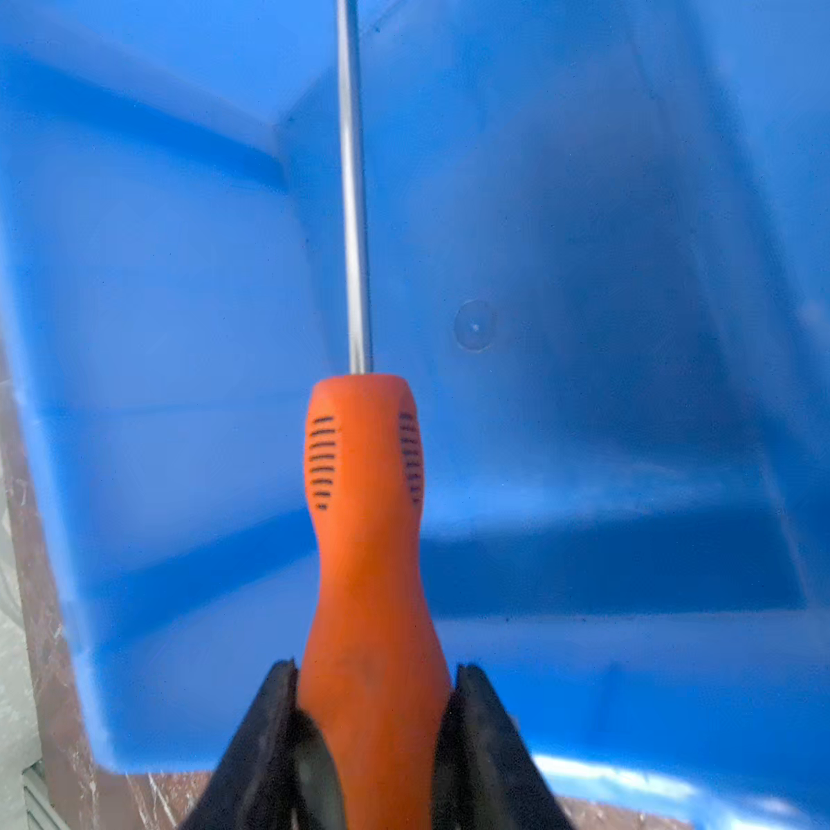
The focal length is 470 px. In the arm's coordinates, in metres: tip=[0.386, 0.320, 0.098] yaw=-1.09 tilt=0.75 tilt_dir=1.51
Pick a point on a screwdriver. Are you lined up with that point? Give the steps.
Screwdriver: pixel (371, 687)
Spot straight below the gripper: (514, 556)
Offset right in the picture ~ 0.014 m (measured parallel to the ground, though from here the point appears left of the landing spot)
Offset up in the picture ~ 0.014 m (measured parallel to the ground, though from here the point appears below the landing spot)
Picture right, in the arm's axes = (cos(yaw), sin(yaw)) = (cos(-1.09), sin(-1.09)) = (0.462, -0.887)
Picture up, in the arm's axes = (-sin(yaw), cos(yaw)) = (0.887, 0.462)
Move = offset right * picture right + offset up * picture up = 0.014 * (0.462, -0.887) + 0.014 * (0.887, 0.462) = (0.019, -0.006) m
Goal = tip + move = (0.386, 0.320) + (0.019, -0.006) = (0.405, 0.314) m
Length of the move = sqrt(0.019**2 + (-0.006)**2) = 0.01992 m
Lined up (within 0.02 m)? 0.01992 < 0.02, so yes
